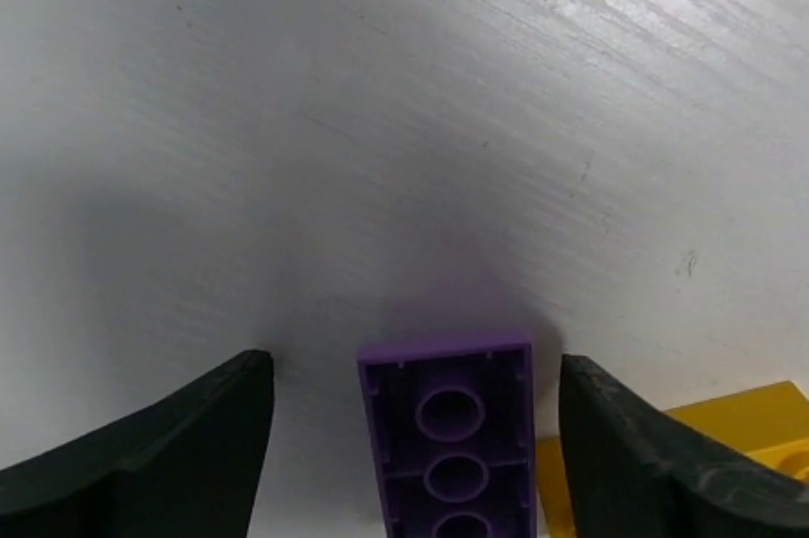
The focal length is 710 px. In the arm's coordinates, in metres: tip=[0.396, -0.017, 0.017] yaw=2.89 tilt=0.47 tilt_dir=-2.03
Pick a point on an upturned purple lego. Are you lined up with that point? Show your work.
Upturned purple lego: at (448, 463)
Where the gripper would land: (412, 369)
Error right in the picture ≈ 0.006 m
Error up in the picture ≈ -0.015 m
Picture right, in the arm's axes = (cos(yaw), sin(yaw)) = (cos(2.89), sin(2.89)) = (-0.969, 0.249)
Picture up, in the arm's axes = (-sin(yaw), cos(yaw)) = (-0.249, -0.969)
Move = error right × picture right + error up × picture up = 0.006 × (-0.969, 0.249) + (-0.015) × (-0.249, -0.969) = (-0.002, 0.016) m
New position = tip + move = (0.396, -0.017) + (-0.002, 0.016) = (0.394, -0.001) m
Length of the move = √((-0.002)² + 0.016²) = 0.016 m
Lined up (within 0.02 m)? 0.016 < 0.02, so yes
